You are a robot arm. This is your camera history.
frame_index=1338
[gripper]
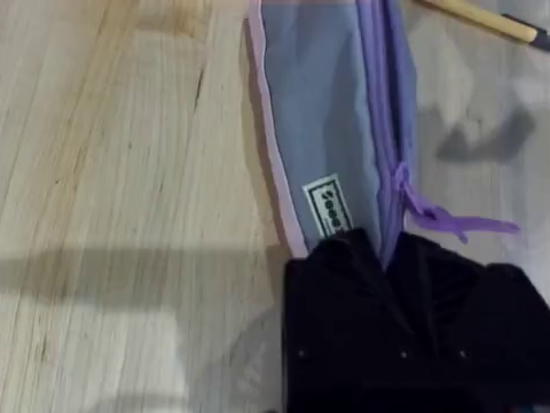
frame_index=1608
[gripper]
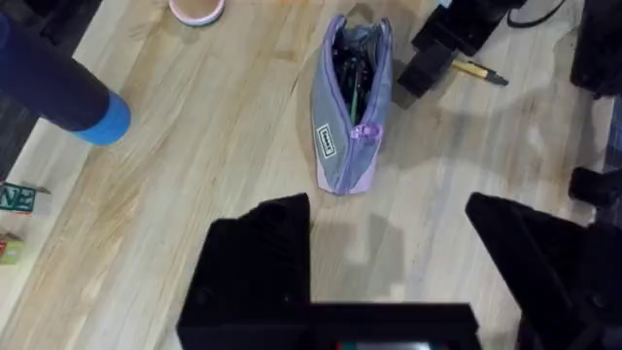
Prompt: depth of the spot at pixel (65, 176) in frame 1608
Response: 47.7 cm

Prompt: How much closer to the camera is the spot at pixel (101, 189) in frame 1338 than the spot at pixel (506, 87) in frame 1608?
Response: 27.6 cm

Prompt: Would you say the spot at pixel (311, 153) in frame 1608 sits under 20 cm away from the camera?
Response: No

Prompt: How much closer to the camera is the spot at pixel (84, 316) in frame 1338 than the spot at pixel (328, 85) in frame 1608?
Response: 19.1 cm

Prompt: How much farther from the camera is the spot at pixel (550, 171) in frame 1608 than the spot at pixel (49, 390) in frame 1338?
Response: 27.9 cm

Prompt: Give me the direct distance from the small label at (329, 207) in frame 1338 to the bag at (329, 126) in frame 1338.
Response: 3.7 cm

